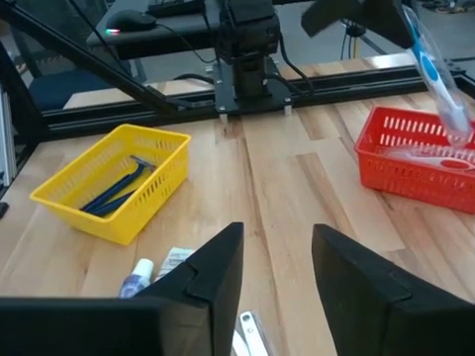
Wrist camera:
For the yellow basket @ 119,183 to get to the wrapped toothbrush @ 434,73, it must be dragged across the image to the right.
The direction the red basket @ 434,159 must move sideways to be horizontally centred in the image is left.
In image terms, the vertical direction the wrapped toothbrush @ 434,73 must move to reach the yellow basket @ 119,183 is down.
